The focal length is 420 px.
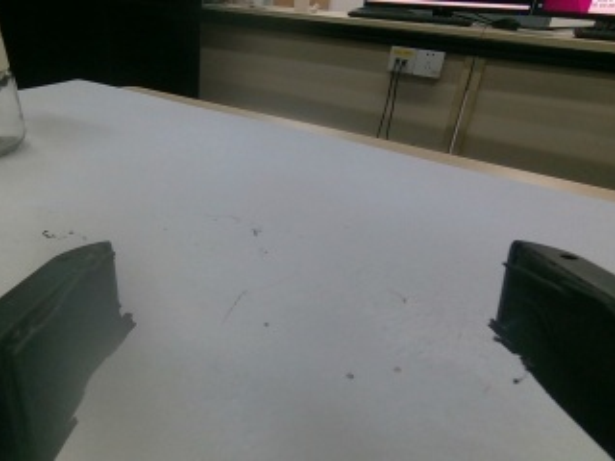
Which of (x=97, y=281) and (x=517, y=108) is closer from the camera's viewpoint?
(x=97, y=281)

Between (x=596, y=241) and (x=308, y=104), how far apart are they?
1377mm

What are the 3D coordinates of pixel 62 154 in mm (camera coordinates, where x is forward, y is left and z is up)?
(355, 220, 68)

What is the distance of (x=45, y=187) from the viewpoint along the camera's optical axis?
30.0 centimetres

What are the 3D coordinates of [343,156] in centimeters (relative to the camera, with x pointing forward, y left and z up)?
(41.3, -3.4, 7.2)

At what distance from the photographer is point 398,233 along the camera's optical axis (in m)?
0.290

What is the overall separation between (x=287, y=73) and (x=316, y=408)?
154.8 centimetres

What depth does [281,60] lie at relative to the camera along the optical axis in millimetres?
1547

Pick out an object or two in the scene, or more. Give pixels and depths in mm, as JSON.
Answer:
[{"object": "socket", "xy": [419, 62], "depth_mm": 1372}]

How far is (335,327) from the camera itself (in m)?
0.204

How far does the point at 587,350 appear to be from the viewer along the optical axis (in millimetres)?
72

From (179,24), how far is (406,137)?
0.839m

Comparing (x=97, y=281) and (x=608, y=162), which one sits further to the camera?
(x=608, y=162)

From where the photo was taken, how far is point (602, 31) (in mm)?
1286

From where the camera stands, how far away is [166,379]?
0.166 metres

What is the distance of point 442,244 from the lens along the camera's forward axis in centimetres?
28.3

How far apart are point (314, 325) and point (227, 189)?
0.521 feet

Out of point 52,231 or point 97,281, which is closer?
point 97,281
